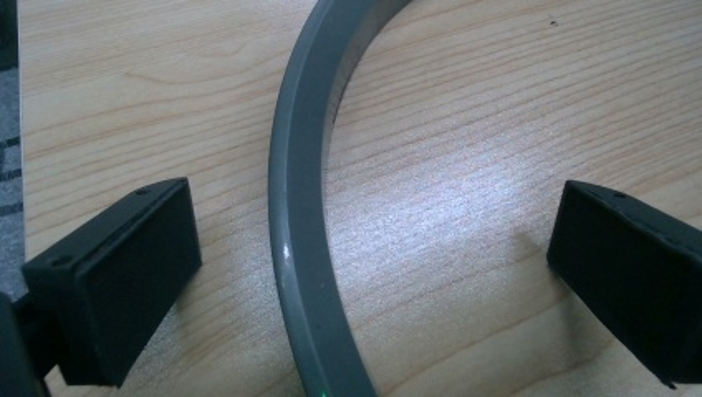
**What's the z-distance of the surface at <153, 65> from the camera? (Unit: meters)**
0.121

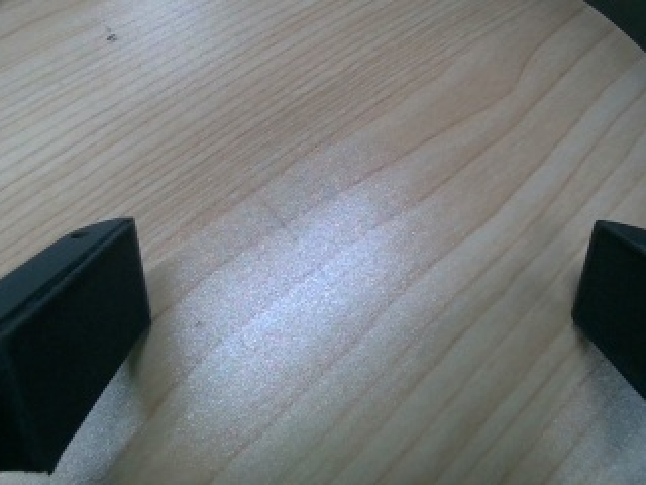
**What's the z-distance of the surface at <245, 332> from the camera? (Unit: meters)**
0.095

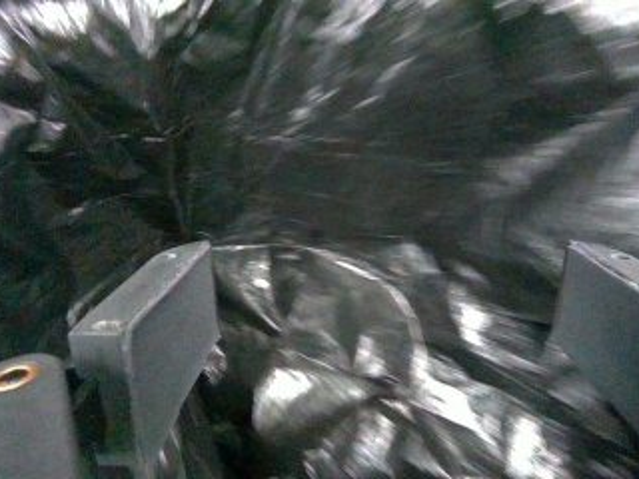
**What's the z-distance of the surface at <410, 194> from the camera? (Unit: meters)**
0.134

